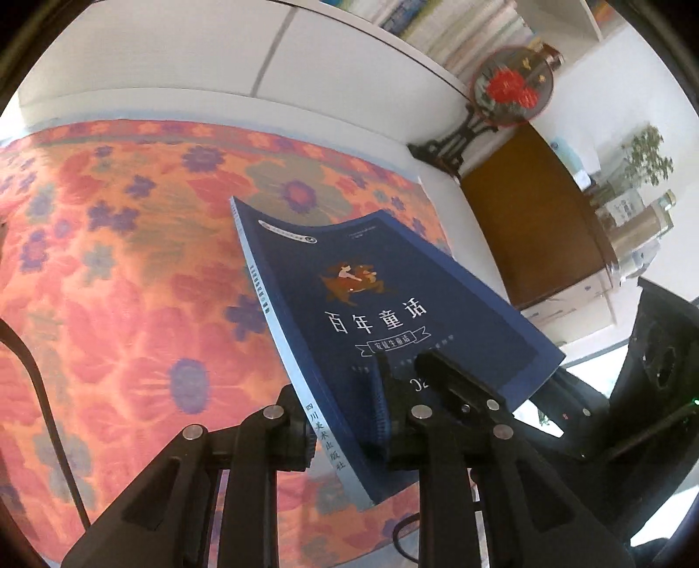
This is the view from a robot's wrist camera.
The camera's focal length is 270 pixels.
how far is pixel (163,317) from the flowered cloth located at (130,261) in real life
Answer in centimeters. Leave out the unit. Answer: 5.2
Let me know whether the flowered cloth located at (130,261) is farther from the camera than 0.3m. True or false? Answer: false
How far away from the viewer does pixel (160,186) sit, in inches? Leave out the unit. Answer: 7.1
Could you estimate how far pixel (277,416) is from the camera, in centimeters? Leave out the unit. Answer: 7.8
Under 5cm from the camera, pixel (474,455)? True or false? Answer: false
